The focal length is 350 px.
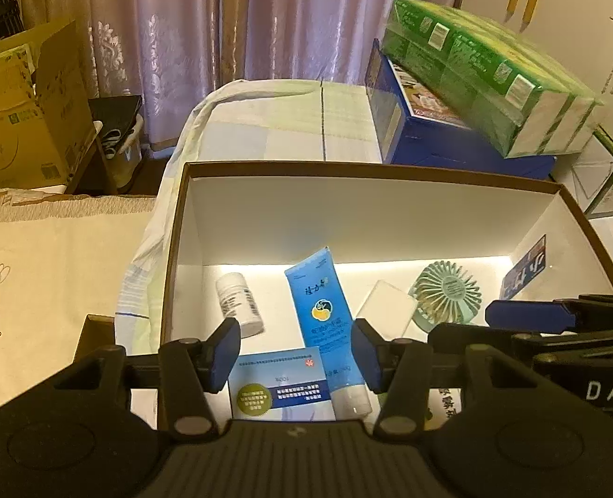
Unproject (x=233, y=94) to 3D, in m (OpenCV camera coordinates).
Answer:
(-0.110, -0.234, 0.486)

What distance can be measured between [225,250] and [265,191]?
2.96 inches

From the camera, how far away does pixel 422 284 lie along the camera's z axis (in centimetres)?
28.6

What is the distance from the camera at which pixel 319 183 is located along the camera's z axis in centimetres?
24.2

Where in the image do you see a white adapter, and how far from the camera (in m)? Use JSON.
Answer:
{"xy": [387, 306], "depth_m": 0.278}

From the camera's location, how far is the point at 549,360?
98mm

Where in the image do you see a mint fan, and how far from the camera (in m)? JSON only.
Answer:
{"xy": [446, 294], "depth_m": 0.280}

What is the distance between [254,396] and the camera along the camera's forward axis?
207 millimetres

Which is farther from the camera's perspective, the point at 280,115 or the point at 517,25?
the point at 517,25

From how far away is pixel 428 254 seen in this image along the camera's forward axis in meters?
0.332

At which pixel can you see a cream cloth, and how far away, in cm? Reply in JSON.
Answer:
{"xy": [24, 294], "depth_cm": 52.6}

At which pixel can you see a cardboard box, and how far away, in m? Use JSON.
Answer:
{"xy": [10, 130], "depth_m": 0.598}

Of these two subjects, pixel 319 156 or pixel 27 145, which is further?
pixel 27 145

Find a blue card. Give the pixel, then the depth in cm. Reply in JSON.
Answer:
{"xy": [525, 271], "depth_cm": 29.3}

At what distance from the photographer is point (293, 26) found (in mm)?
1136

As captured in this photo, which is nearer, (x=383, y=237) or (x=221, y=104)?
(x=383, y=237)

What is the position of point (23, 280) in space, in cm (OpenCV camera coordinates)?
(-57.9, 7.0, 54.3)

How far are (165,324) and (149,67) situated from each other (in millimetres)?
1459

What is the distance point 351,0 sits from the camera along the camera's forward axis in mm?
1046

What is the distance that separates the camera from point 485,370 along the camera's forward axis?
0.077 m

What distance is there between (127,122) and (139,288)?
3.439 ft

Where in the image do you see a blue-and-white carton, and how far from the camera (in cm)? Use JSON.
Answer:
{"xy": [282, 383], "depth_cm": 21.4}

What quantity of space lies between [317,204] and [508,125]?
0.746ft
